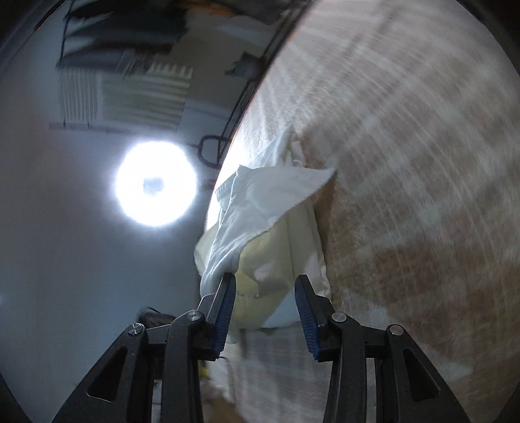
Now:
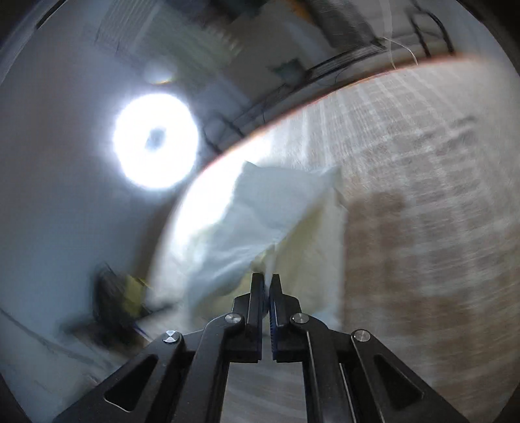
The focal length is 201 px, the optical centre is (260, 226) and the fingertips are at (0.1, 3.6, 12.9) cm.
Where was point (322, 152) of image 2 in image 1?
[276, 121]
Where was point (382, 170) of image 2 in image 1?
[325, 103]
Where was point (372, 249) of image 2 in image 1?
[339, 193]
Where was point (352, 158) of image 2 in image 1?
[298, 110]
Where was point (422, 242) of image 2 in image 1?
[393, 153]
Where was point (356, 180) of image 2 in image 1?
[306, 128]
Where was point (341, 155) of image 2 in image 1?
[290, 113]
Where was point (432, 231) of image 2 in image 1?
[400, 131]
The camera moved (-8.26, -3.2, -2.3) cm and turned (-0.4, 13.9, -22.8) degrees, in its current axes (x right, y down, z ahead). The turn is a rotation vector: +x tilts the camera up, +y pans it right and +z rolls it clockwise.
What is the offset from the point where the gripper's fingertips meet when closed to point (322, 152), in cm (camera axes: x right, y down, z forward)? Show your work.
Same point in image 1: (276, 121)
Lens distortion: large, but it has little effect on this depth
With the camera's turn undone = (276, 121) rotated by (0.4, -13.9, 22.8) degrees = (268, 126)
Disparity in x = 268 - 322 = -54 px
Pixels from centre = 268 - 260 = 8 px
Depth = (focal length × move right - pixels from centre × move ahead) / disparity = (201 × (-8.26) - 8 × (-2.3)) / (-54) = (-1660.26 - (-18.4)) / (-54) = -1641.86 / (-54) = 30.4 cm
Right of the camera ≈ 10.2 cm
Down from the camera ≈ -12.0 cm
Offset = (right, down, depth) - fingertips = (10.2, -12.0, 30.4) - (0.1, 3.6, 12.9) = (10.1, -15.6, 17.5) cm
Would closing now pinch that exact spot? no
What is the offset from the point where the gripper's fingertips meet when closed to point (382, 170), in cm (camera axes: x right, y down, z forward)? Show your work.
Same point in image 1: (325, 103)
Lens distortion: too large to triangulate
Depth by eye ≈ 21.0 cm
Right of the camera ≈ 15.1 cm
Down from the camera ≈ -6.8 cm
Offset = (right, down, depth) - fingertips = (15.1, -6.8, 21.0) - (0.1, 3.6, 12.9) = (15.0, -10.4, 8.1) cm
Would closing now pinch that exact spot? no
